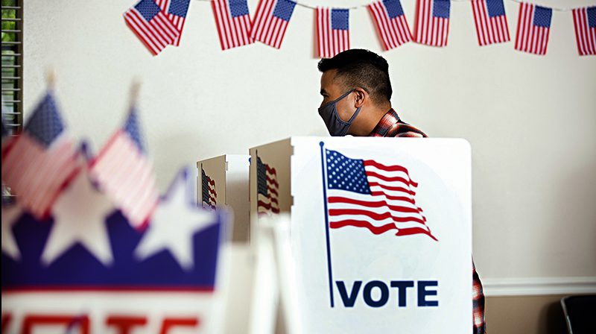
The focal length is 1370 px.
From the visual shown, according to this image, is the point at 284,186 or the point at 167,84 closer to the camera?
the point at 284,186

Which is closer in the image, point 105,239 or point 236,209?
point 105,239

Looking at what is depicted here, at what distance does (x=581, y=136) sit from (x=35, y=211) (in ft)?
17.5

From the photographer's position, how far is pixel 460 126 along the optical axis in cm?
652

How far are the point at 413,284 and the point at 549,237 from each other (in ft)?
12.1

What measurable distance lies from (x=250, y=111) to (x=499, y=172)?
1304 mm

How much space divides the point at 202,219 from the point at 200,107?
4.26 meters

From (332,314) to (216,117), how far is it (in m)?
3.12

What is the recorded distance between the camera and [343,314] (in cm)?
303

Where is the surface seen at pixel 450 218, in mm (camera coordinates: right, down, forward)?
(358, 120, 3211)

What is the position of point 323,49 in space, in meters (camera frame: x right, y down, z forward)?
(0.12, -0.54, 6.23)

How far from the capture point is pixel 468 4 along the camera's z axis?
6.54 m

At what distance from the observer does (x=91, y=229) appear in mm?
1796

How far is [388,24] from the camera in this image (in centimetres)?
636

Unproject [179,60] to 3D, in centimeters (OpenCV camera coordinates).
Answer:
(-52, -47, 601)

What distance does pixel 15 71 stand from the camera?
579 cm

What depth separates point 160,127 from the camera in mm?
5937

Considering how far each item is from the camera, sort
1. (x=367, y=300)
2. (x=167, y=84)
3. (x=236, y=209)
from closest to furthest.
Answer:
1. (x=367, y=300)
2. (x=236, y=209)
3. (x=167, y=84)

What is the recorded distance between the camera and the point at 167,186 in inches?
235

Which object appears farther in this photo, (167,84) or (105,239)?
(167,84)

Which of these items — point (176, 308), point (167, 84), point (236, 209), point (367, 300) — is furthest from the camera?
point (167, 84)

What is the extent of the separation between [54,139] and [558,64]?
527cm

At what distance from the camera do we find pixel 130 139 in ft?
5.91
